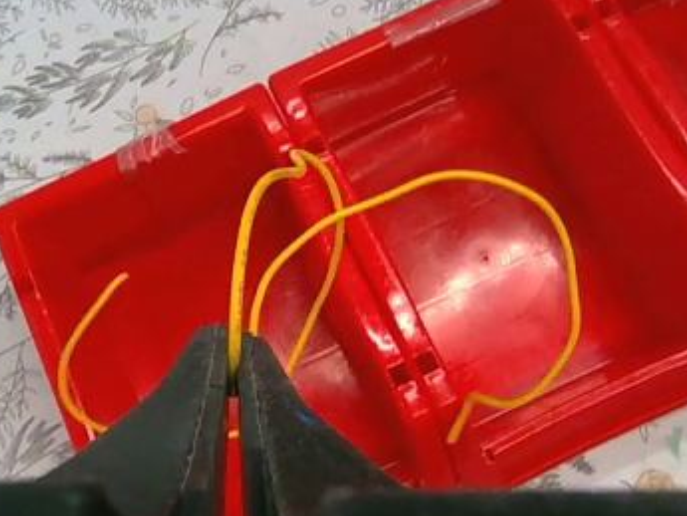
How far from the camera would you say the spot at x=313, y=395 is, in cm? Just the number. 34.9
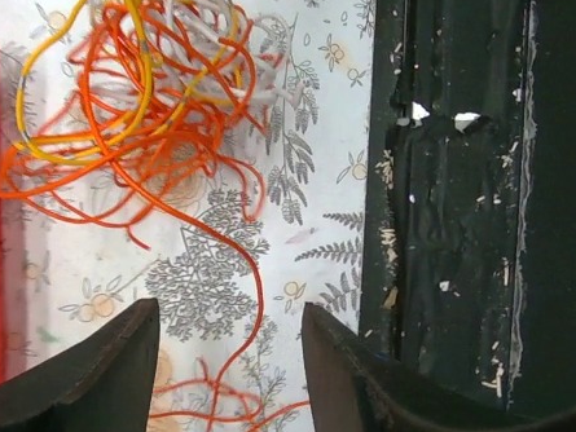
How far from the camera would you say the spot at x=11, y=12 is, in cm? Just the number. 25.7
